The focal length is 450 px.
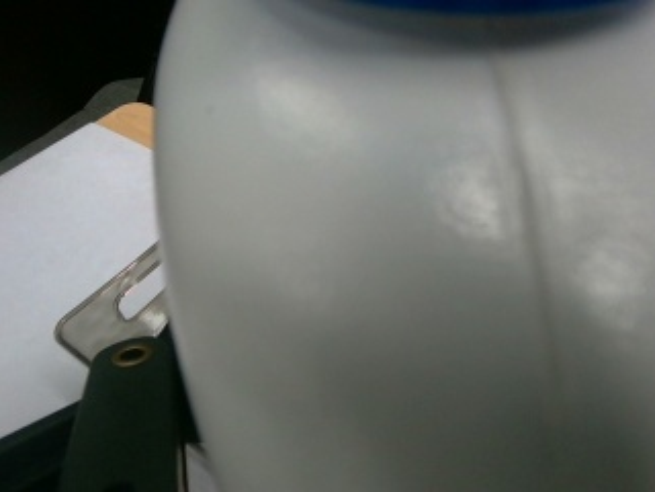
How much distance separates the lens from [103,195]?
426mm

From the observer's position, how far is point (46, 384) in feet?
1.007

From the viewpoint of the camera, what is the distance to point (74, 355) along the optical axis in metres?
0.240

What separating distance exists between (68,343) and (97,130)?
1.066 ft

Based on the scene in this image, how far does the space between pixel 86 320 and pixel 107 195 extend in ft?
0.645

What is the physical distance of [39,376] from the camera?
1.018 feet

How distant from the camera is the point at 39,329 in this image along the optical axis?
33.3 centimetres

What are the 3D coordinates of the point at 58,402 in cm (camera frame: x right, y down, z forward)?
(-18.0, 10.5, 29.9)

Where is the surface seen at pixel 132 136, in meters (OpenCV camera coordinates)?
(-0.216, -0.121, 0.493)

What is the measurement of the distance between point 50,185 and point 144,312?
0.710 feet

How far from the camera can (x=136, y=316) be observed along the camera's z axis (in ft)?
1.001

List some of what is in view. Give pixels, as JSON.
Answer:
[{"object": "white bottle", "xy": [471, 255]}]

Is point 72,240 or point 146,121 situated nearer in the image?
point 72,240

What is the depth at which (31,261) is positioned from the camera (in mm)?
374

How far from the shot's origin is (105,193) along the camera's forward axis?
16.87 inches

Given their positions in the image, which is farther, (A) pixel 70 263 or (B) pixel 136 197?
(B) pixel 136 197

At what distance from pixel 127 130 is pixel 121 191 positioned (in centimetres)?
10.9
